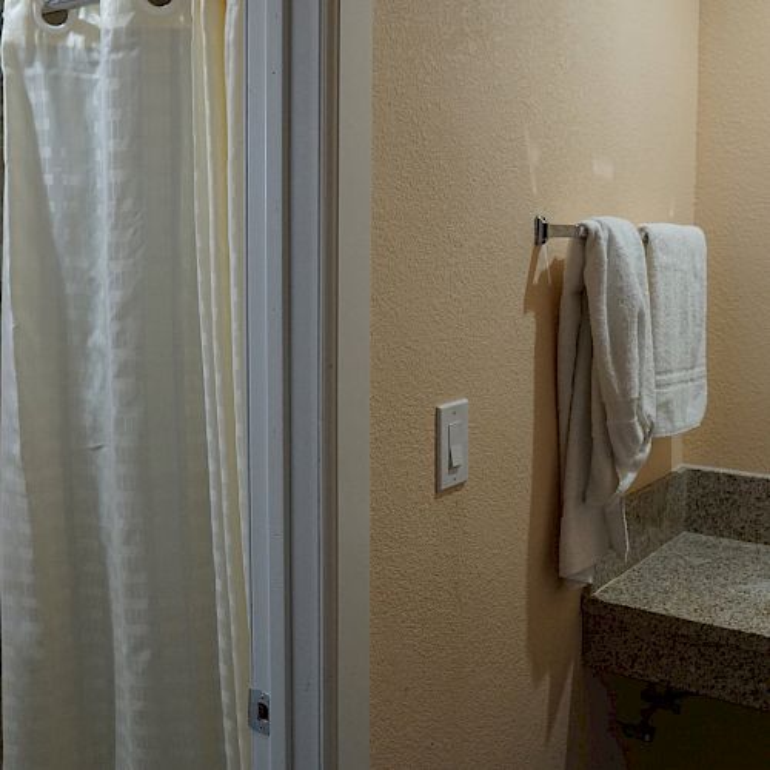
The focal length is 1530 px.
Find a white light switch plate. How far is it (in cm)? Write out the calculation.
Location: (451, 444)
Opposite edges: (448, 488), (453, 401)
Apparent span = √((453 - 448)² + (488 - 401)²) = 87 px
Physical span ≈ 11.4 cm
Distance = focal length × physical span / apparent span = 1530 × 11.4 / 87 = 200.5 cm
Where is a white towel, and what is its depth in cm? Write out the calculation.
Location: (604, 390)
Opposite edges: (589, 581), (610, 217)
Apparent span = √((610 - 589)² + (581 - 217)²) = 365 px
Physical span ≈ 52.9 cm
Distance = focal length × physical span / apparent span = 1530 × 52.9 / 365 = 221.7 cm
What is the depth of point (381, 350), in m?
1.846
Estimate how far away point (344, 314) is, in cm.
176.9
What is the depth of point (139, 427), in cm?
214.2
